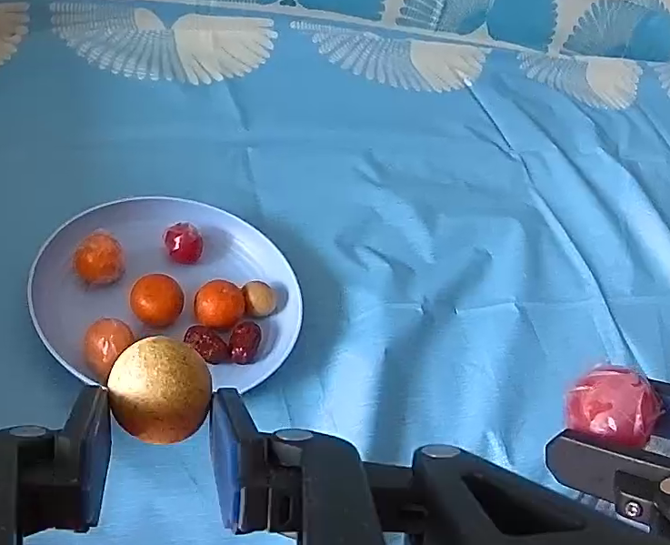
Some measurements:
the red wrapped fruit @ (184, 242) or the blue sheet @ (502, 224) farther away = The blue sheet.
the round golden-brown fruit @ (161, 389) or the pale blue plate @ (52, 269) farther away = The pale blue plate.
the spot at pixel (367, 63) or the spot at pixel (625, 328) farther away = The spot at pixel (367, 63).
